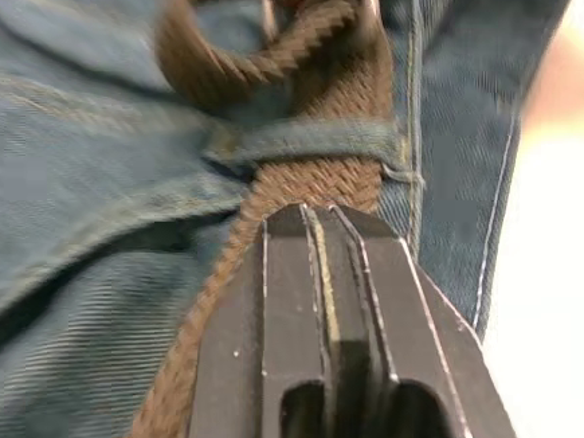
Which of the surface at (x=262, y=331) and the surface at (x=426, y=157) is at the greater distance from the camera?
a. the surface at (x=262, y=331)
b. the surface at (x=426, y=157)
Answer:
b
Between the surface at (x=262, y=331) and the surface at (x=89, y=22), how far is it?
a. 153 millimeters
b. 78 millimeters
Answer:
a
depth check: the surface at (x=89, y=22) beyond the surface at (x=322, y=165)?
a. Yes
b. No
Answer:
a
Length of the straight line joining the surface at (x=105, y=202) and the surface at (x=426, y=157)?
a. 87 millimeters
b. 123 millimeters
Answer:
a
